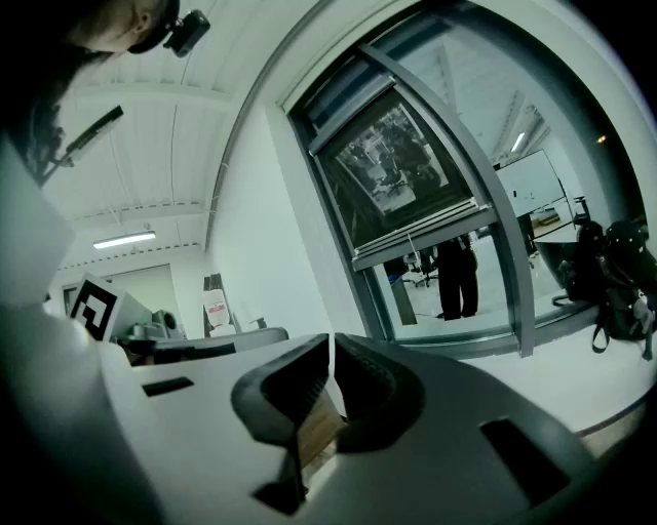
### Given point <229, 125> and point <211, 300>, return the one closer to the camera.
point <229, 125>

### How far back from the lens is point <232, 226>? (Unit: metres) Digits only.
1.57

### Given point <221, 265> and point <448, 235>, return the one closer to the camera.
point <448, 235>

### How far away does point <209, 268> sit from the point where this was shot? (Unit: metres) Digits only.
3.41

### From this vantage point, how far off is point <320, 329>? (Unit: metres) Digits only.
0.76

